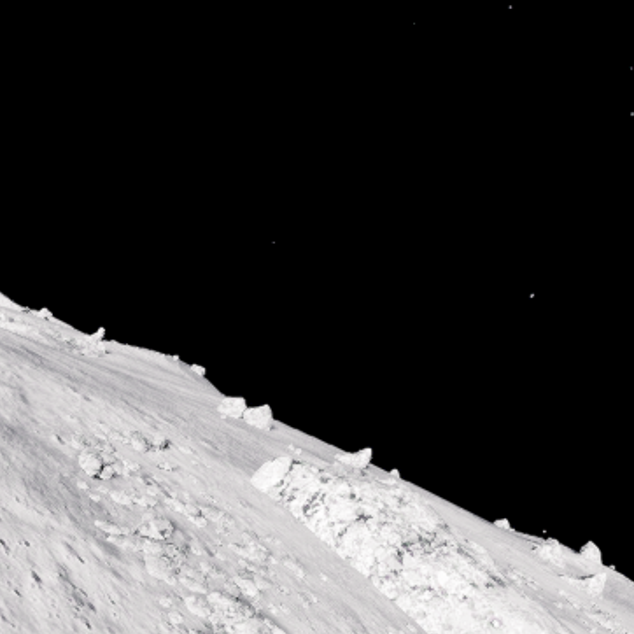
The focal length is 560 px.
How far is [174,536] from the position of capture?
76.0ft

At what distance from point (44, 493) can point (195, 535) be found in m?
6.79

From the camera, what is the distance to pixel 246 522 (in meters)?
28.2

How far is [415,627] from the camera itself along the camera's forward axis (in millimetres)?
27179

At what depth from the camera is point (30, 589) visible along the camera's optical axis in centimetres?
1566

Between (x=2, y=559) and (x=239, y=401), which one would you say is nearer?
(x=2, y=559)

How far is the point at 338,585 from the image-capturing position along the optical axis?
89.0 feet

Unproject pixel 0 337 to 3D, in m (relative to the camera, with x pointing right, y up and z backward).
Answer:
(-25.24, -1.69, -42.60)

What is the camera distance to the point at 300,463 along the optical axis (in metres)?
35.7

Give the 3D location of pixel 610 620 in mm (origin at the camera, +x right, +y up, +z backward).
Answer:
(21254, -22341, -43485)

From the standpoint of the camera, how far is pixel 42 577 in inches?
647

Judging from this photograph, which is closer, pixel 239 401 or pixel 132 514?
pixel 132 514

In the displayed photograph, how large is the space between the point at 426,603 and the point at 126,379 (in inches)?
1554

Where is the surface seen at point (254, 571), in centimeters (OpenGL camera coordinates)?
(-274, -1087, -2387)

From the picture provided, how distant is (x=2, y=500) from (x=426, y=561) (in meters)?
20.9

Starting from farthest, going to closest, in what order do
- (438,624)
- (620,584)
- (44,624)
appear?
(620,584) → (438,624) → (44,624)

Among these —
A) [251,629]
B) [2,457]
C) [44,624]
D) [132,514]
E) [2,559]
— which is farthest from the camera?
[132,514]

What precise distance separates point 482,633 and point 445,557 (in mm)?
4112

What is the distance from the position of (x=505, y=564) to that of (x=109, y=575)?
124 feet

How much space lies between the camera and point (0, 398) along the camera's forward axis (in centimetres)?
2679

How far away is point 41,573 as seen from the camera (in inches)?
650

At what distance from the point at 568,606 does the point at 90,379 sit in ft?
130

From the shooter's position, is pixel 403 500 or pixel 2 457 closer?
pixel 2 457
